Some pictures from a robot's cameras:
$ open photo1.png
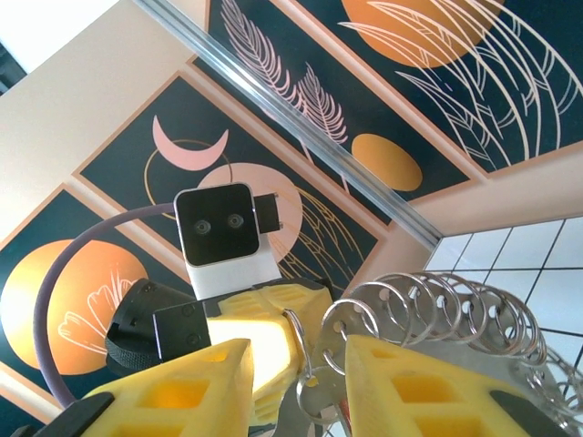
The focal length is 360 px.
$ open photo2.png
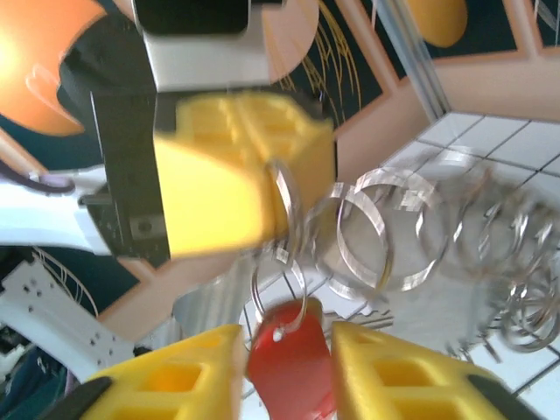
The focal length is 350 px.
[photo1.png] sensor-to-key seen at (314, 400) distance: 11.4 cm
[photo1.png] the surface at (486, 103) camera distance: 52.3 cm
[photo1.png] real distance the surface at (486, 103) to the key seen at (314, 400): 54.6 cm
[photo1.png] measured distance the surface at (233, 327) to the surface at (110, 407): 6.8 cm
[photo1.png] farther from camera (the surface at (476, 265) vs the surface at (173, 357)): The surface at (476, 265)
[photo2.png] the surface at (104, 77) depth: 19.6 cm
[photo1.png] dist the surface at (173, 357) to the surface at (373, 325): 10.7 cm
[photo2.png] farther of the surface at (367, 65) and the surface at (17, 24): The surface at (367, 65)
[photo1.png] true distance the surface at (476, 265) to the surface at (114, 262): 71.0 cm
